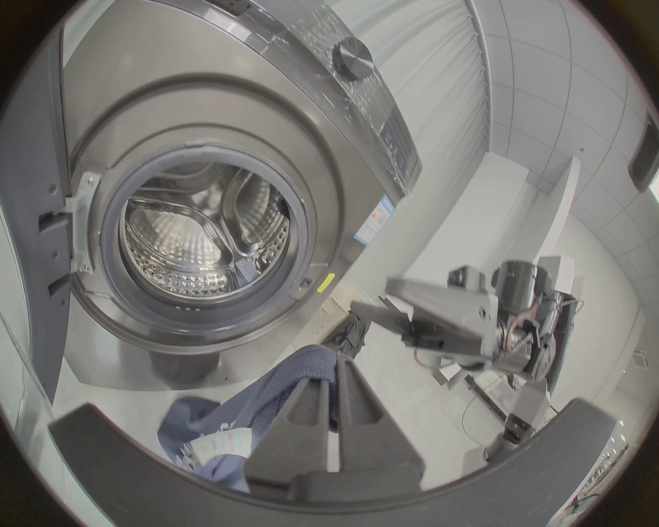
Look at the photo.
1. From this vantage point, how far off is the point at (437, 253)? (in centimeters) Return JSON.
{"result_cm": 216.5}
2. What's the z-distance of the point at (180, 239) from the camera? (in centimeters) Return JSON.
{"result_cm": 41.0}
3. farther from camera: the point at (449, 119) than the point at (266, 350)? Return JSON.
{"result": true}
4. Is the point at (226, 328) nearer to the camera than the point at (266, 336), or the other way round? Return JSON.
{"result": "point at (226, 328)"}
5. depth of the point at (413, 214)
(in centimeters) Return JSON.
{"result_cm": 154.1}
6. The point at (437, 253) to the point at (266, 336), how far? (in centimeters) Return JSON.
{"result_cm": 240.3}
7. Give the 3D distance separating the point at (180, 239) and the point at (266, 350). (in centimeters) Return JSON.
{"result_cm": 39.5}
